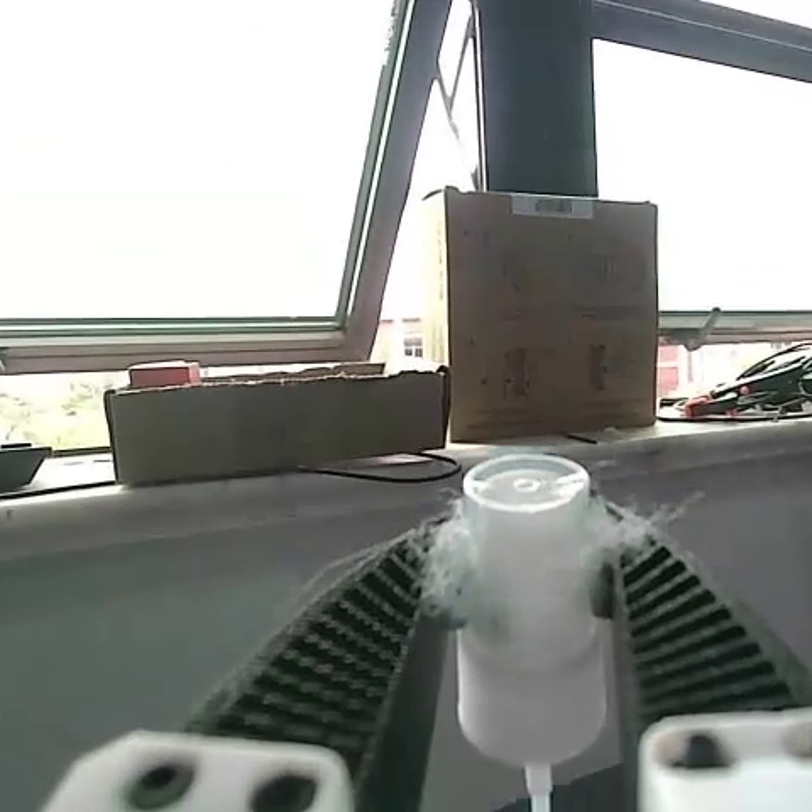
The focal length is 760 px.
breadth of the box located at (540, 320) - 19.7 centimetres
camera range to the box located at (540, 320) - 60.9 centimetres
